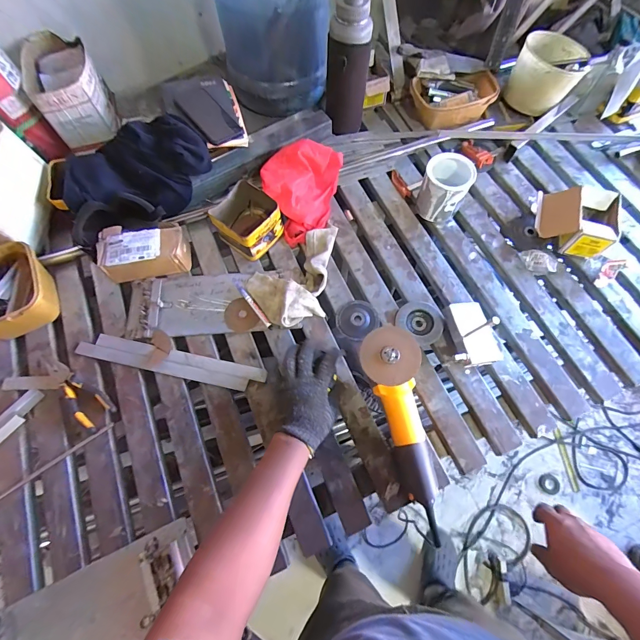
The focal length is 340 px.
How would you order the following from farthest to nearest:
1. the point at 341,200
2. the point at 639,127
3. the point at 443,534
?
1. the point at 443,534
2. the point at 639,127
3. the point at 341,200

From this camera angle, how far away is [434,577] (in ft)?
3.876

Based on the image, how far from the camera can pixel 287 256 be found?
2.495 ft

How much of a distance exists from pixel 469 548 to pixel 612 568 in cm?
104.9

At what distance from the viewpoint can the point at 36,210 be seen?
69.8cm

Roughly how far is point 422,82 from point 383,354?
732mm

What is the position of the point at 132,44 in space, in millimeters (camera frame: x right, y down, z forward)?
(-466, -684, 843)

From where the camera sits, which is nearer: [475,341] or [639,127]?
[475,341]

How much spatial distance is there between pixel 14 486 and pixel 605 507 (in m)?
1.876

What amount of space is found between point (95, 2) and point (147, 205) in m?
0.469

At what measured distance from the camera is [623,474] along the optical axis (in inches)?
54.39

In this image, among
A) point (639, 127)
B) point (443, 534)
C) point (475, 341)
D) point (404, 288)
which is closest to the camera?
point (475, 341)

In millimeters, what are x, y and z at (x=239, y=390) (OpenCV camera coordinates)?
(-155, 136, 653)

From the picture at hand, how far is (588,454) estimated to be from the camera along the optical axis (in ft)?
4.580

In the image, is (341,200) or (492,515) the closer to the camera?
(341,200)

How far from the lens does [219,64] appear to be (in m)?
0.970

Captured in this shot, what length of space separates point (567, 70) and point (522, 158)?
0.183 metres

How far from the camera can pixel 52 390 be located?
657mm

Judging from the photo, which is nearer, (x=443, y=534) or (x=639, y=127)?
(x=639, y=127)

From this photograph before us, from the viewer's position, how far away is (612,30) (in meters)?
0.957

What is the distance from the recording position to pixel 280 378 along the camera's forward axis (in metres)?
0.610

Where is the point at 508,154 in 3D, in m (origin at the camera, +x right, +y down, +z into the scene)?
(0.459, -0.404, 0.827)

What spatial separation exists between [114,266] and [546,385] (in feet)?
2.886
